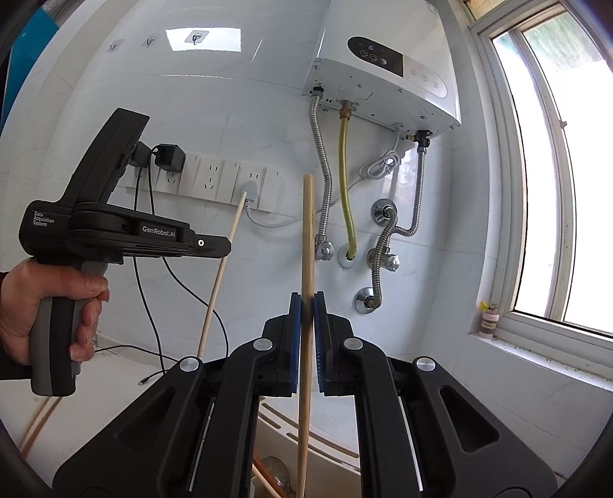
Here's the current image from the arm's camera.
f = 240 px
Compute the depth of pixel <240, 248> in camera coordinates.
Answer:
45.6cm
What's the distance from my viewpoint to the small bottle at <489, 318>?
Answer:
38.7cm
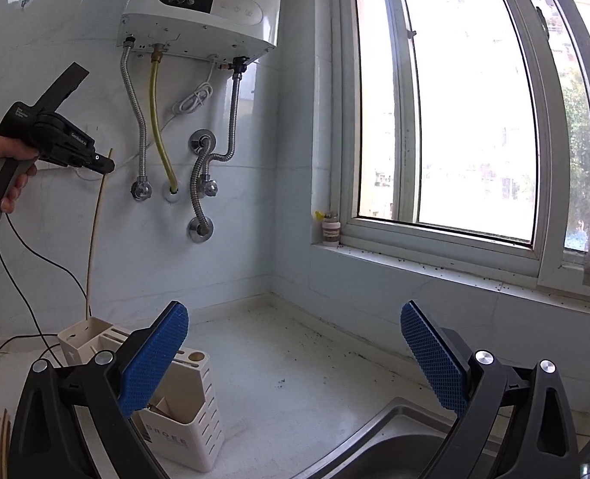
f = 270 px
Compute the depth of the utensil holder at <186, 410> in camera coordinates.
Answer:
24.9cm
What's the distance from my viewpoint to pixel <177, 63>?
Answer:
46.8cm
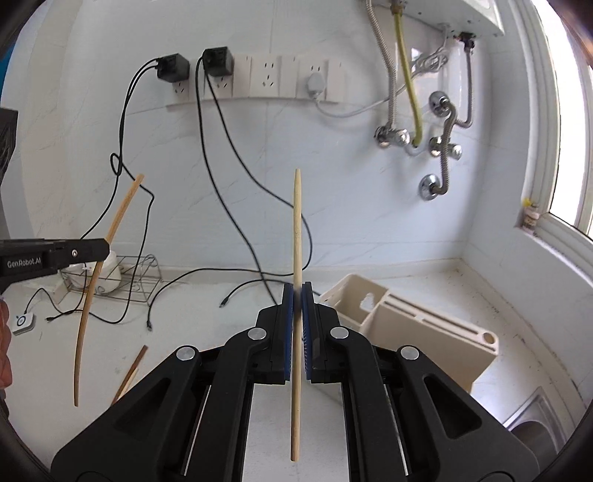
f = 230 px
Compute the depth of the beige utensil holder at <400, 322> in camera coordinates.
Answer:
21.1cm
What's the distance from my viewpoint to the white counter at <206, 318>?
Answer:
40.3cm
